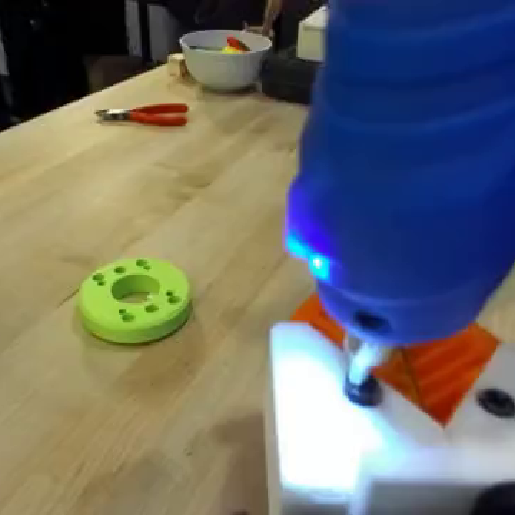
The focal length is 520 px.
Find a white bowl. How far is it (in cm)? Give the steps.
Pixel: (226, 72)
Edges: (186, 60), (262, 60)
Size in pixels = 262 − 186 = 76 px
True size ≈ 12.1 cm
Distance = focal length × true size ÷ size in pixels = 520 × 12.1 ÷ 76 = 82.8 cm
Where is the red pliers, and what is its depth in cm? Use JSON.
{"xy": [153, 115], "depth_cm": 75.3}
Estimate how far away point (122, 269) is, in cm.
43.2
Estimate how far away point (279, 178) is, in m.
0.62
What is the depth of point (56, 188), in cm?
58.3
